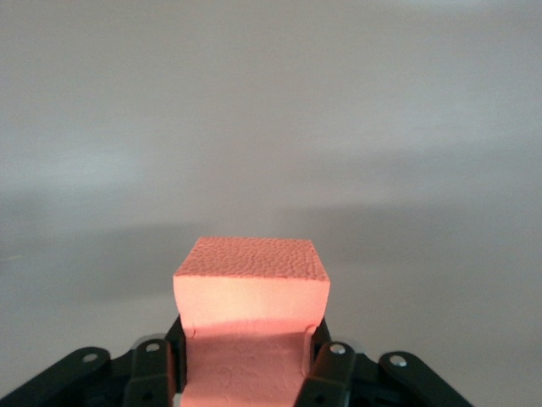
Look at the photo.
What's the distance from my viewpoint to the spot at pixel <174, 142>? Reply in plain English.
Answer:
Roughly 329 mm.
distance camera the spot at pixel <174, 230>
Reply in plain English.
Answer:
Approximately 340 mm.
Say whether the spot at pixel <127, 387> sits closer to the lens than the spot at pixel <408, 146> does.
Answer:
Yes.
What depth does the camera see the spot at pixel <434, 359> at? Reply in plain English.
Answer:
The depth is 377 mm.
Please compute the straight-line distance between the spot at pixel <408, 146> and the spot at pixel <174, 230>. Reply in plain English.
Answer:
I'd say 260 mm.
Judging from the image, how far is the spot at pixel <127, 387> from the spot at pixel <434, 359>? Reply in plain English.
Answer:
About 389 mm.
